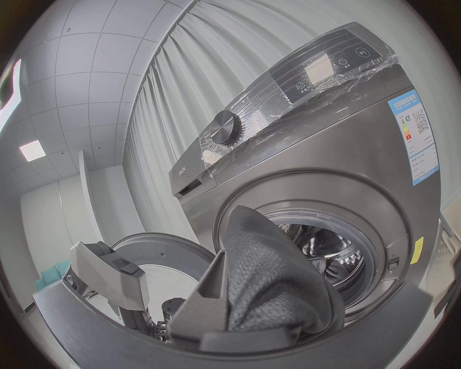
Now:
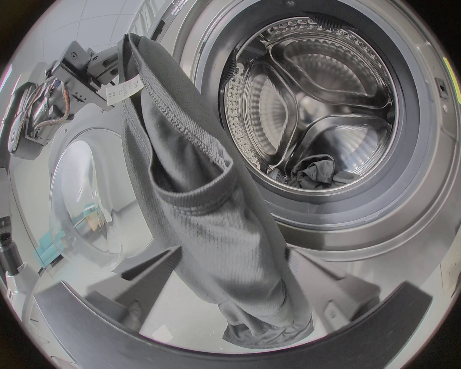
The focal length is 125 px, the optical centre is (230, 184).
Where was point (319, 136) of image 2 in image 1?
[318, 232]
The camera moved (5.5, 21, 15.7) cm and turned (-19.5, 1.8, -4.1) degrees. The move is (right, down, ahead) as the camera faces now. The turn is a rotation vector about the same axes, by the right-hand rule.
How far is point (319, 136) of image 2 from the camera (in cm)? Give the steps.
Match in image 1: (318, 232)
Lens distortion: too large to triangulate
Estimated depth ≈ 32.1 cm
